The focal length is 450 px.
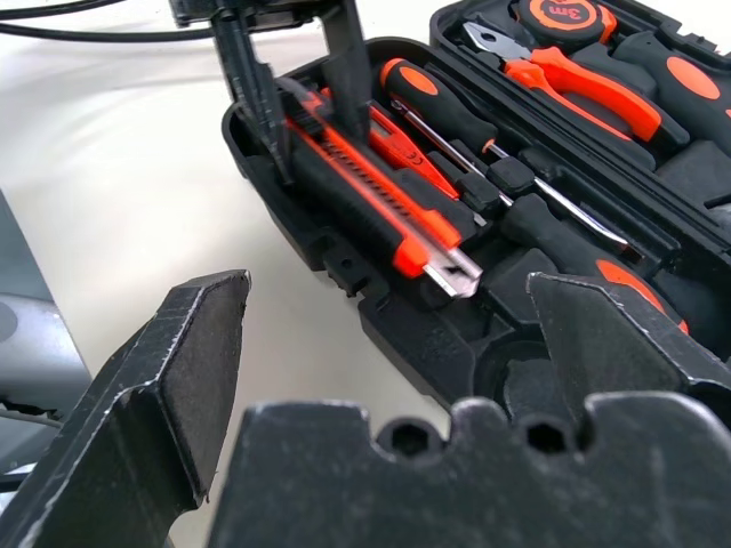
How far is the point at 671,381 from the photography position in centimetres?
6.0

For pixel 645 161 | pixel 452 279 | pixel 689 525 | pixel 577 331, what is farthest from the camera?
pixel 645 161

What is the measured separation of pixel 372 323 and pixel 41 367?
303mm

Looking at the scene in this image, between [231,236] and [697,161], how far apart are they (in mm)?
230

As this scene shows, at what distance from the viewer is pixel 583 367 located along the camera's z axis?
0.08m

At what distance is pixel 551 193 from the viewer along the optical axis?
21.9cm

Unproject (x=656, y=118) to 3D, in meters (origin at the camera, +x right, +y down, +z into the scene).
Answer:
(0.154, -0.081, 0.237)

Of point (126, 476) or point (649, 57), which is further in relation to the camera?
point (649, 57)

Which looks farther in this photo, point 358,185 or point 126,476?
point 358,185

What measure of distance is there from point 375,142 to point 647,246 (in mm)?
137

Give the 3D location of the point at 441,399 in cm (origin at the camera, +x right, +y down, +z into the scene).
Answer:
(2.8, 4.6, 16.3)

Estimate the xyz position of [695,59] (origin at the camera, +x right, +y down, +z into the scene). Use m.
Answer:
(0.195, -0.125, 0.266)

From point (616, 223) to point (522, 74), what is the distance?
0.10m

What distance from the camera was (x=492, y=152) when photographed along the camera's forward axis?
233mm

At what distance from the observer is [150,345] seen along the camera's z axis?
0.06m

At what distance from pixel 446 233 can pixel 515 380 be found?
62 millimetres

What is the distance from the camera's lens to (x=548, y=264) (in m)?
0.19

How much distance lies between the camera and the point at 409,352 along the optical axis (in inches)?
6.58

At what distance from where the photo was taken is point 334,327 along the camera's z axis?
19.3 centimetres

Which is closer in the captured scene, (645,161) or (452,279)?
(452,279)

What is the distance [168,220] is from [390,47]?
16.2 cm

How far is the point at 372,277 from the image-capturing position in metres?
0.18

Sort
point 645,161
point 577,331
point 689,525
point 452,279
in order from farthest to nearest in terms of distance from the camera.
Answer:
point 645,161, point 452,279, point 577,331, point 689,525
